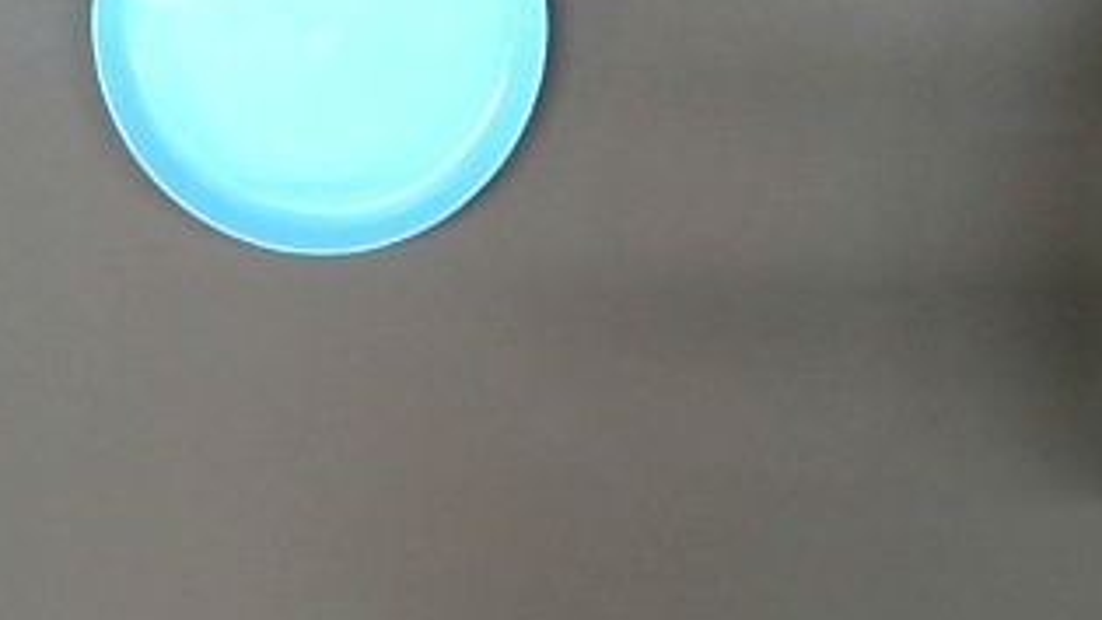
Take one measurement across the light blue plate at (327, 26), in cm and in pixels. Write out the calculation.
Real size: about 18.4 cm
Edge pixels: (96, 26), (547, 26)
Apparent size = 547 - 96 = 451 px
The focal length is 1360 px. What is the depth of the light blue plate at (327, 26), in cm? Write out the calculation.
Distance from the camera = focal length * real size / apparent size = 1360 * 18.4 / 451 = 55.5 cm
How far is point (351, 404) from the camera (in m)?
0.595
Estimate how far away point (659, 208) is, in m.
0.576
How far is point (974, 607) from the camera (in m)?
0.601
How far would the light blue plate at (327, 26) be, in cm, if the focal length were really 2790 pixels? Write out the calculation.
Distance from the camera = focal length * real size / apparent size = 2790 * 18.4 / 451 = 113.8 cm
